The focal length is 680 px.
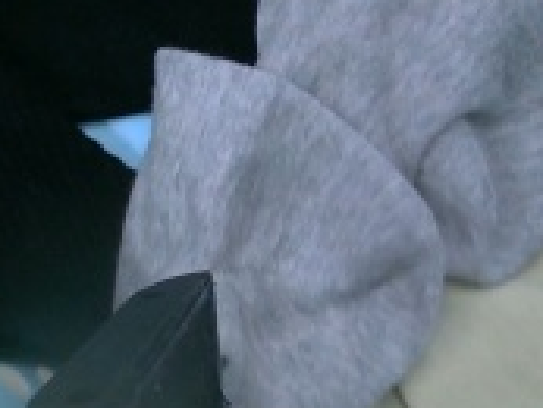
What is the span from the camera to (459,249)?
16.3 cm

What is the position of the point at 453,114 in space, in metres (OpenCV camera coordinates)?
(0.043, -0.021, 0.160)

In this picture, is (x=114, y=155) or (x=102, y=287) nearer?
(x=102, y=287)

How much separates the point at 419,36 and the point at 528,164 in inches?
1.73

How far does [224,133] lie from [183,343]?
0.260 feet

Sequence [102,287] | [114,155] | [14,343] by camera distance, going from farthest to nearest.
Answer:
[114,155] > [102,287] > [14,343]

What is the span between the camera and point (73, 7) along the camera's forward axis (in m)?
0.213

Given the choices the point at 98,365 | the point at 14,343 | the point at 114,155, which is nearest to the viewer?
the point at 98,365

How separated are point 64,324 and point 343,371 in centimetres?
6.5

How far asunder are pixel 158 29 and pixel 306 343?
0.338ft

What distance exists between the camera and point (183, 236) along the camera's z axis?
160 mm

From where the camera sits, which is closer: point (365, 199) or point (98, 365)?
point (98, 365)

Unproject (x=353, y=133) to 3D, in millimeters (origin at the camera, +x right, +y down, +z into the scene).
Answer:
(20, -17, 163)

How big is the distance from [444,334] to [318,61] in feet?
0.238

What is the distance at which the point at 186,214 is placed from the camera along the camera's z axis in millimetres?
160

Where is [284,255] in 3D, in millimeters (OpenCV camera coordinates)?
(3, 12, 164)

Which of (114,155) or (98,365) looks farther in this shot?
(114,155)

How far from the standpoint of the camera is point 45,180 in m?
0.189

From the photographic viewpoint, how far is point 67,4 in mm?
214

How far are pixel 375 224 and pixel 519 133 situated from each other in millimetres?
48

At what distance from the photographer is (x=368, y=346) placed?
0.526 ft

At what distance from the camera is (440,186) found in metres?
0.163

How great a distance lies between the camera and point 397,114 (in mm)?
162
